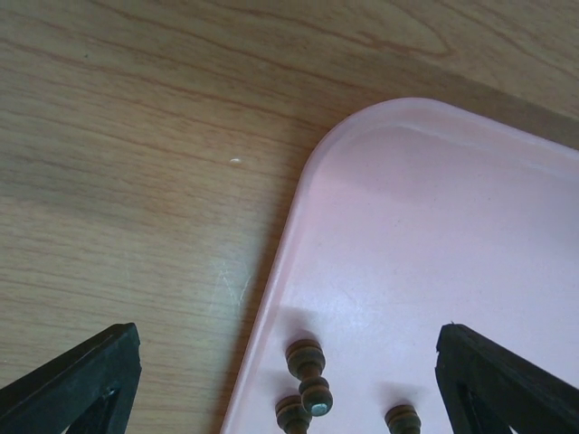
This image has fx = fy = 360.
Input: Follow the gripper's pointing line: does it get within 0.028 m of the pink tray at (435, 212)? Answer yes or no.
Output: No.
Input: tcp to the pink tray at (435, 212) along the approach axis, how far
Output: The pink tray at (435, 212) is 4.9 cm ahead.
